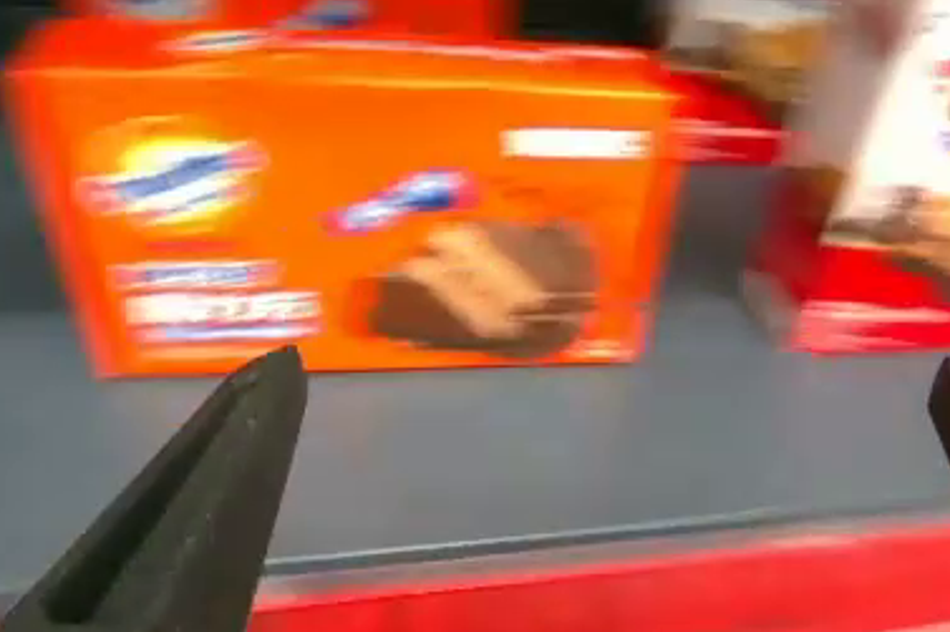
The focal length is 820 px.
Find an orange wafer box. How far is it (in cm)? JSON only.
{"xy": [376, 200], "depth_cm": 25.6}
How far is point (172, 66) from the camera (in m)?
0.226
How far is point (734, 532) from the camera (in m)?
0.261
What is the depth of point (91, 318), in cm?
26.8
